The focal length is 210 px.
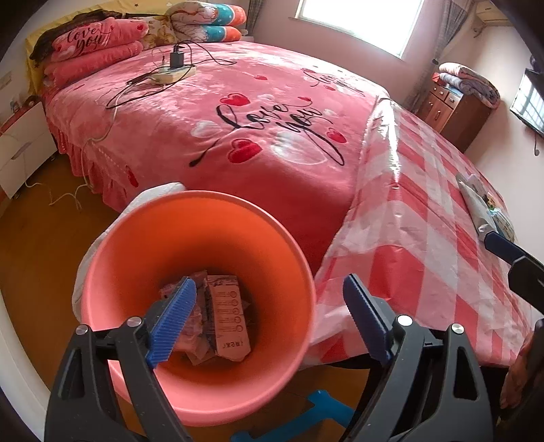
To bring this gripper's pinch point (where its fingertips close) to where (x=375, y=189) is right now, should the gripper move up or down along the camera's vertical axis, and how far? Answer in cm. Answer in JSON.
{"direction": "up", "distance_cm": 7.4}

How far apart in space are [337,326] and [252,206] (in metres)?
0.14

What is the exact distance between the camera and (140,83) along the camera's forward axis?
0.48 m

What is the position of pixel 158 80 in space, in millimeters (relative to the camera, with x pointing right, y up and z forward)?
(-355, 458, 490)

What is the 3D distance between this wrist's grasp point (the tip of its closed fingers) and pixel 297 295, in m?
0.08

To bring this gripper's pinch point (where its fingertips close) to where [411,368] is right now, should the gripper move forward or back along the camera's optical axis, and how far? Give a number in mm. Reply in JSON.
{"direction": "back", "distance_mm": 88}

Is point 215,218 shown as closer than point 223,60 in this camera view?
Yes

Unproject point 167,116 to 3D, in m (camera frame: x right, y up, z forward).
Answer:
(-0.209, 0.218, 0.357)

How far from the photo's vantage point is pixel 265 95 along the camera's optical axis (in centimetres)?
51.1

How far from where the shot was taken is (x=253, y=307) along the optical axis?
33.5cm

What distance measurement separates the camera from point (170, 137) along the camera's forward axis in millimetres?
336

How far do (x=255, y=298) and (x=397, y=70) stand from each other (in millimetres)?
2849

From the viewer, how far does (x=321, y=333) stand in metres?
0.15

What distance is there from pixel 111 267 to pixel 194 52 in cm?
123.3

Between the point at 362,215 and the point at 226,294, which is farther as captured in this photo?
the point at 226,294

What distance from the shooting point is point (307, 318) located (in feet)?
0.55

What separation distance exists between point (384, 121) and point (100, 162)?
72.7 centimetres

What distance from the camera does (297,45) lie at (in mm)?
1956

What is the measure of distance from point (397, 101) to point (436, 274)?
9.219 ft

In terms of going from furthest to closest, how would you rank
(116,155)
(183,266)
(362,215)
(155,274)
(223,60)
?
(223,60)
(116,155)
(183,266)
(155,274)
(362,215)

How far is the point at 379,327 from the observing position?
6.9 centimetres

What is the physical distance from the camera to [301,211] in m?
0.29

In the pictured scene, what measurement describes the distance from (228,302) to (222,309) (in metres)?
0.02

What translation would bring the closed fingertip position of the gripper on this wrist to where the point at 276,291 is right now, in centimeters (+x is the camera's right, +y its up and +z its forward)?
(1.1, -5.2, 11.9)

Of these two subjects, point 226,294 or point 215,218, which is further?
point 226,294

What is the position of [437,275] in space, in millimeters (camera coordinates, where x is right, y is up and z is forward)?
(149, -47, 135)

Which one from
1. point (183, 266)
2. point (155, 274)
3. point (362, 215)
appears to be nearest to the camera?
point (362, 215)
